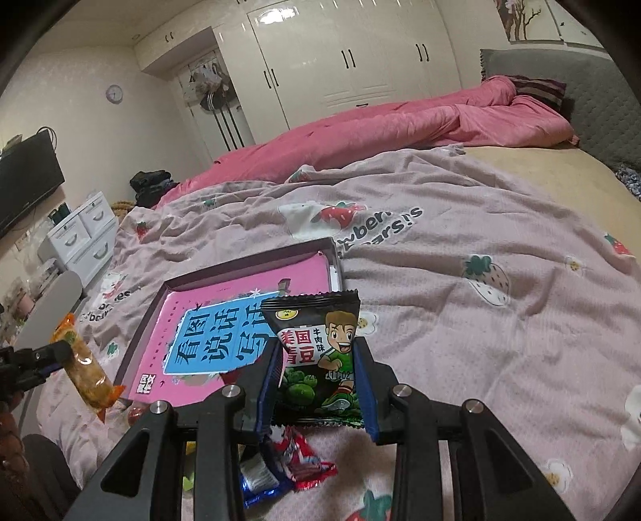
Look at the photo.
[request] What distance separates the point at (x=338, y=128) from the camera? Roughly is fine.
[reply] approx. 27 inches
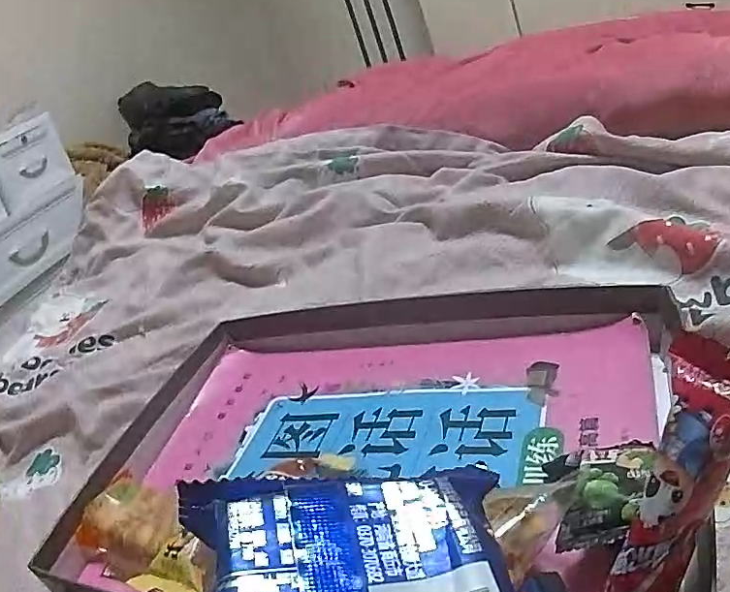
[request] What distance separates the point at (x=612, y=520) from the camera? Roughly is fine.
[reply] approx. 7 inches
